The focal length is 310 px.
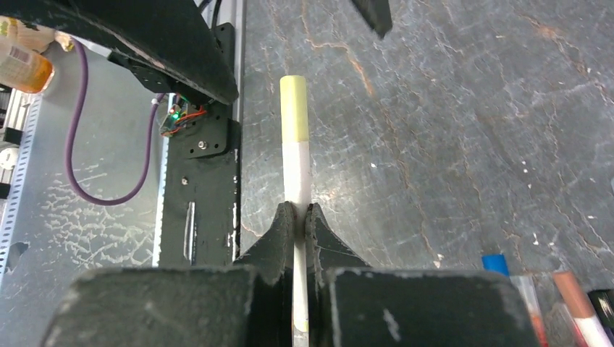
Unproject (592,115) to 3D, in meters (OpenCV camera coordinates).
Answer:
(0.239, -0.049, 0.259)

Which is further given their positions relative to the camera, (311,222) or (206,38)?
(206,38)

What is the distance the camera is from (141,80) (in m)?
0.336

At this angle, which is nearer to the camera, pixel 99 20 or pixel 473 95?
pixel 99 20

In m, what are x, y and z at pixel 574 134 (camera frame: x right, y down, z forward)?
(0.226, -0.034, 0.260)

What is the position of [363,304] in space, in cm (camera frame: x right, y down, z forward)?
(0.6, 1.3, 3.2)

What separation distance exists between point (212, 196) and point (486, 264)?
0.301 meters

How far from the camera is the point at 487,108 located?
0.958 ft

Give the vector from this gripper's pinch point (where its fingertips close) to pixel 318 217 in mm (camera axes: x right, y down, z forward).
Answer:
(6, 0, -29)

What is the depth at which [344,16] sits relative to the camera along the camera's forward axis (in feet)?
1.249

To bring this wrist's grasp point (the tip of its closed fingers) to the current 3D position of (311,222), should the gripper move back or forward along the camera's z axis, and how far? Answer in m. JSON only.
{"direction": "back", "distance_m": 0.033}

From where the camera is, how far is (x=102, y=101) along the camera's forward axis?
53.2cm

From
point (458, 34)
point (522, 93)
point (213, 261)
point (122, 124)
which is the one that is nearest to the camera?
point (522, 93)

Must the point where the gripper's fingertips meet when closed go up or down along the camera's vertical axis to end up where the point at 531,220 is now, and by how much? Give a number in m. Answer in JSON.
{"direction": "down", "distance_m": 0.021}

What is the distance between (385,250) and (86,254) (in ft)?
1.409

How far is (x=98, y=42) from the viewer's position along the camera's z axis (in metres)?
0.125

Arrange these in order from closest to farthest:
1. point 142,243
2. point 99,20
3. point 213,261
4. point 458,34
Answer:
1. point 99,20
2. point 458,34
3. point 213,261
4. point 142,243

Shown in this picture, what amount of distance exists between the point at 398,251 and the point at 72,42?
2.341 feet

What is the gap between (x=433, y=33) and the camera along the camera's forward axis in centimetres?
33.1

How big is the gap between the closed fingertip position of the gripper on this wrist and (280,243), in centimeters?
5.6

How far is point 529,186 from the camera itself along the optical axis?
264mm

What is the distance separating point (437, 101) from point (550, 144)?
0.102 meters

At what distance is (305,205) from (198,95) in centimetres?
31.3

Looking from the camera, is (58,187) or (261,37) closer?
(261,37)

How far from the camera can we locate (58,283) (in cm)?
46.3

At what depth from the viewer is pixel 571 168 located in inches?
10.06

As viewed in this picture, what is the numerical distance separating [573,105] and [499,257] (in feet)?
0.481
